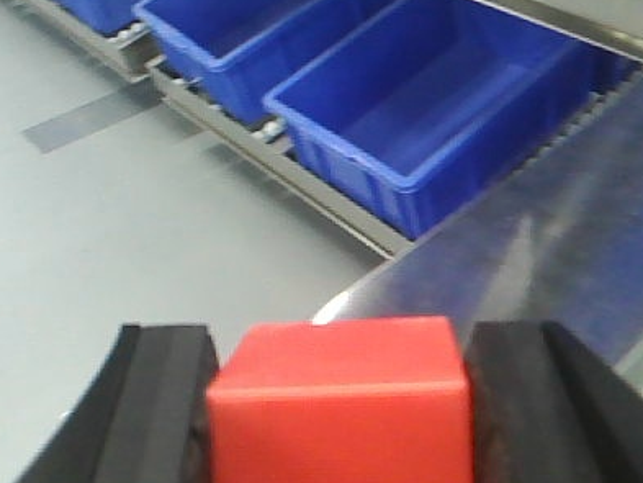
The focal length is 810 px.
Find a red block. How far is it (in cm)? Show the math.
Pixel: (342, 419)
Opposite edges: (211, 455), (470, 447)
Size in pixels = √((470 − 211)² + (455 − 447)²) = 259 px
Actual size ≈ 3.2 cm
Depth = focal length × actual size ÷ size in pixels = 810 × 3.2 ÷ 259 = 10.0 cm
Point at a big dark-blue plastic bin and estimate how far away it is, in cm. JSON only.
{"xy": [444, 92], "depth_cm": 142.4}
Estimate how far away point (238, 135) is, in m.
1.549
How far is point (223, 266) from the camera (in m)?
1.550
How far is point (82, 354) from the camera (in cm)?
140.3
